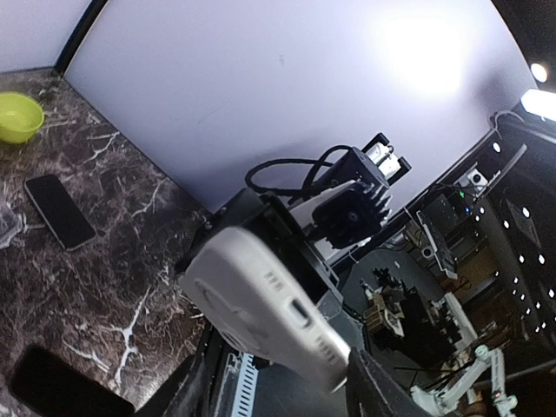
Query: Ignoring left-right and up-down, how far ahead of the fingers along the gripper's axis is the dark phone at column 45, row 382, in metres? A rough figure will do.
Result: 0.06 metres.
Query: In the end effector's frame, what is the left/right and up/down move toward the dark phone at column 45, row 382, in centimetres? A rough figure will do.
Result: Left 25 centimetres; down 18 centimetres.
